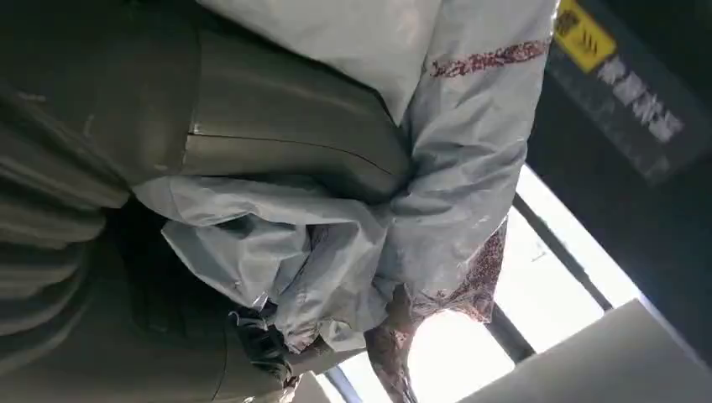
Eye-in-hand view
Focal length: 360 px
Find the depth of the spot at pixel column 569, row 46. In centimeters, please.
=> 24.6
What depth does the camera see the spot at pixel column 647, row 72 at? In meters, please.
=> 0.232
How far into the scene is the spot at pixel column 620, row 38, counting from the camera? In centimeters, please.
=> 23.5
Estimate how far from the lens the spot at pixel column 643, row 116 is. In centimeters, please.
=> 23.5
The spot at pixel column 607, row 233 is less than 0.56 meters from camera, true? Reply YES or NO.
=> YES
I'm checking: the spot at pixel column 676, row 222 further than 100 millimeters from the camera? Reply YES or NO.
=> YES
